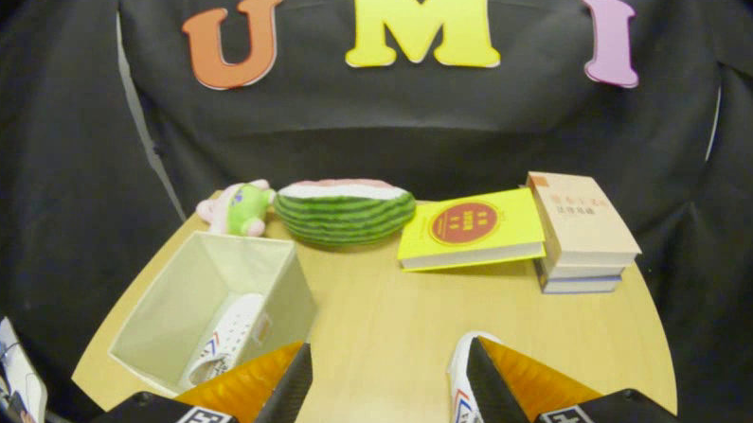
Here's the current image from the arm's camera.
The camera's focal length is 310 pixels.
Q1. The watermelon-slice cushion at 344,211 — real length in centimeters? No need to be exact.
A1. 28

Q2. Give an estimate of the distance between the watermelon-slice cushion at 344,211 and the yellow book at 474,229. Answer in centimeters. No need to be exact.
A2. 24

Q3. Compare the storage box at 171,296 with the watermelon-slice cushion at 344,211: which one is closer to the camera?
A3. storage box

